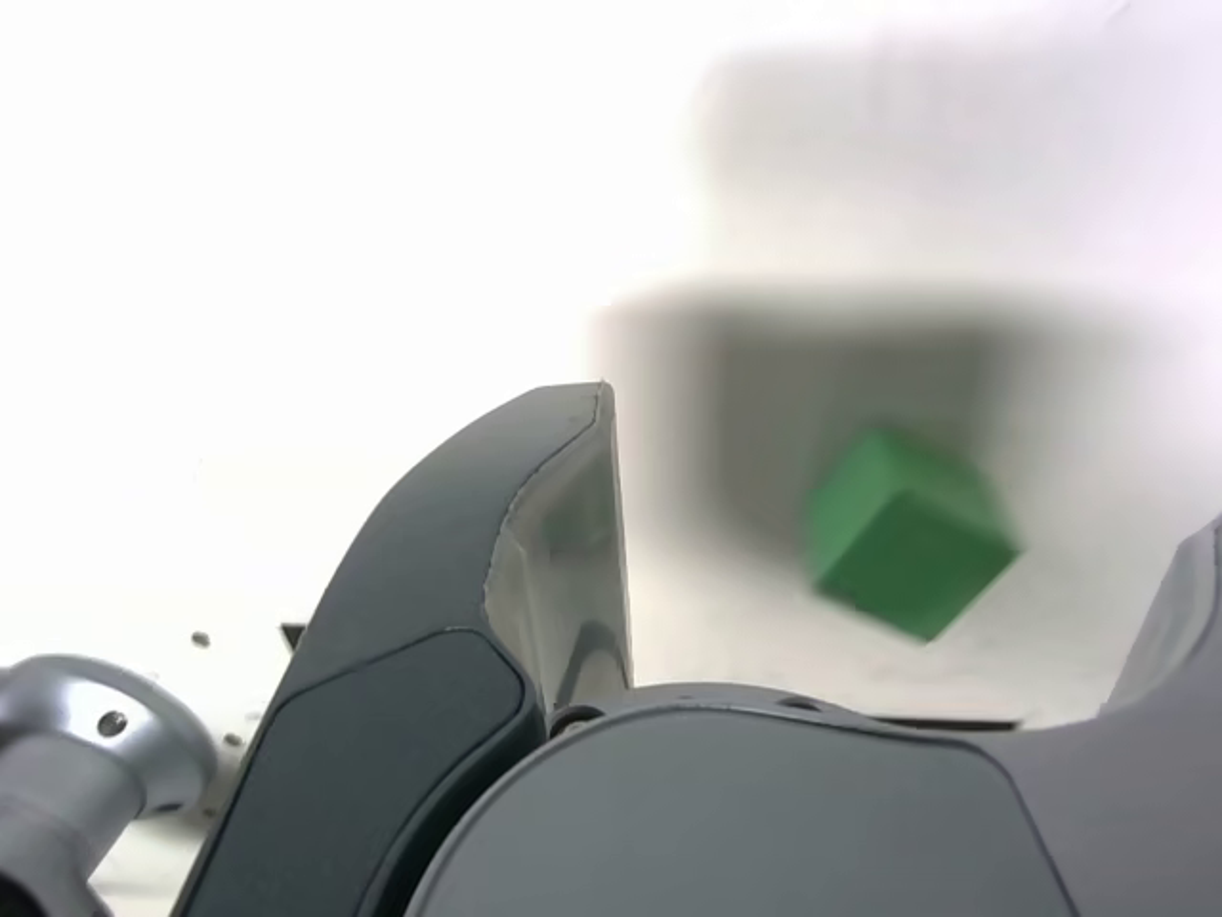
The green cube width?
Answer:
51 mm.
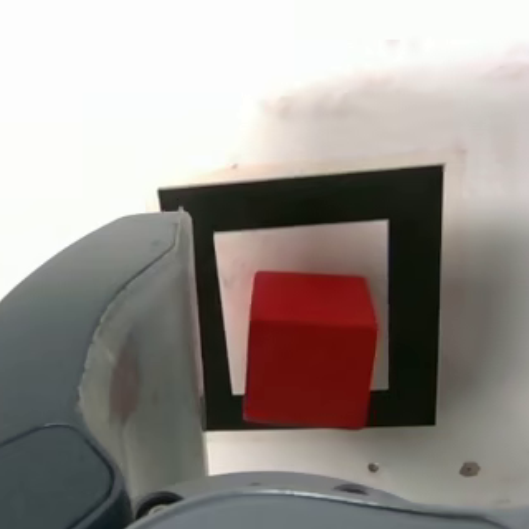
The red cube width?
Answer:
39 mm.
